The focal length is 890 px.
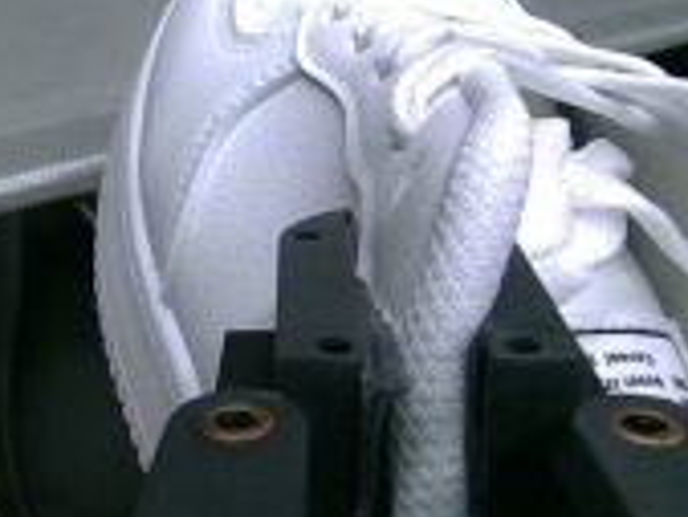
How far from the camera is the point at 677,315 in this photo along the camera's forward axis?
14.6 centimetres

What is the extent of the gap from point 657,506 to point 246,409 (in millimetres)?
33

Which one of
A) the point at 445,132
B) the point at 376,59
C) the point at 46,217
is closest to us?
the point at 445,132

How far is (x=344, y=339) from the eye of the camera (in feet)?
0.28

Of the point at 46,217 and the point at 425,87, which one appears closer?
the point at 425,87

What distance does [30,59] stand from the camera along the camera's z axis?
281 mm

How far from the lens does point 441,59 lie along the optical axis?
0.477ft

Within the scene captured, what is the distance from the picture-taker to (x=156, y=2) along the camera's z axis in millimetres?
325

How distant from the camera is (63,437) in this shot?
1.180ft

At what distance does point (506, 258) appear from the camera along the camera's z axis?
0.311 feet

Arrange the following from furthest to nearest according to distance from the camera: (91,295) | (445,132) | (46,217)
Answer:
(46,217) > (91,295) > (445,132)

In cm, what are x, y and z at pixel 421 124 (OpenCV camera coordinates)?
(1.1, -2.0, 12.9)

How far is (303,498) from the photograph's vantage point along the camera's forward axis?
6.5 cm

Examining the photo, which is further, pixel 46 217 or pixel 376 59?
pixel 46 217

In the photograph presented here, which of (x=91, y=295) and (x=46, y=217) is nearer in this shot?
(x=91, y=295)

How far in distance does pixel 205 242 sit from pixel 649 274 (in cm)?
7.8

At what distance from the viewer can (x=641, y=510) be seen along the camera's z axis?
2.52 inches

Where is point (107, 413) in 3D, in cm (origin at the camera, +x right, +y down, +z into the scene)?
(-10.0, 6.6, 37.3)

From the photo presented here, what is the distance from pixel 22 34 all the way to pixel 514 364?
0.26 metres

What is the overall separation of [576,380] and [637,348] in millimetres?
60

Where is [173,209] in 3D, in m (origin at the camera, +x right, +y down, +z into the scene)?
(-0.032, -0.009, 0.167)

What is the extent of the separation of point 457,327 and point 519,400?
1.1 centimetres
